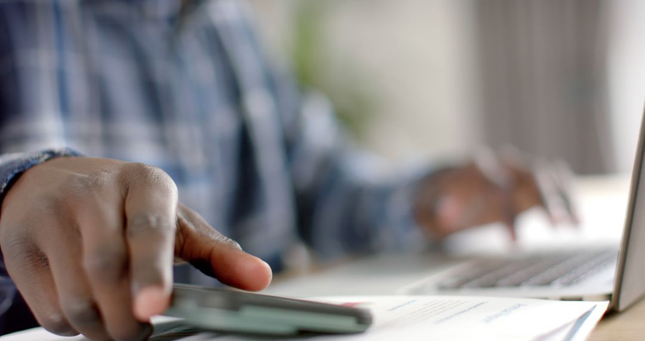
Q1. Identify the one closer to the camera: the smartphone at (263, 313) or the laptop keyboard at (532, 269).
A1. The smartphone

